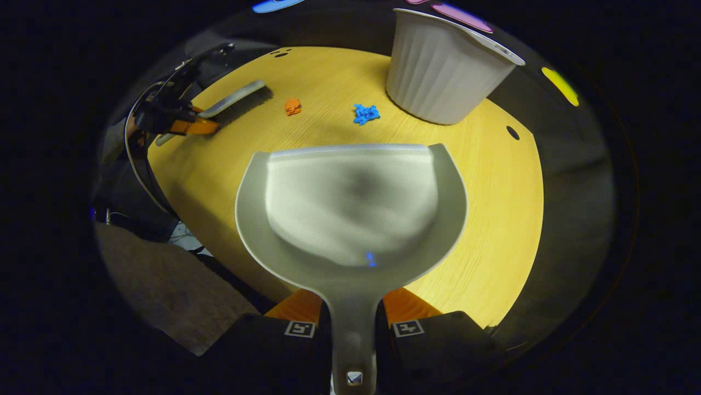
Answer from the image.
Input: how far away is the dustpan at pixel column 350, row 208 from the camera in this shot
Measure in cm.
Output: 16.6 cm
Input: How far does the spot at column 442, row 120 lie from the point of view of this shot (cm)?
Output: 26.6 cm
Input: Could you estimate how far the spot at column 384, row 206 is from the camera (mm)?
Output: 165 mm
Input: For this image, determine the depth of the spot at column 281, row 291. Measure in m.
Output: 0.194 m
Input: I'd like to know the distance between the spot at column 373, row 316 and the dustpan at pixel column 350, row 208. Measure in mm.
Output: 110 mm
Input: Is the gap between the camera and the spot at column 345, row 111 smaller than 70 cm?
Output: yes
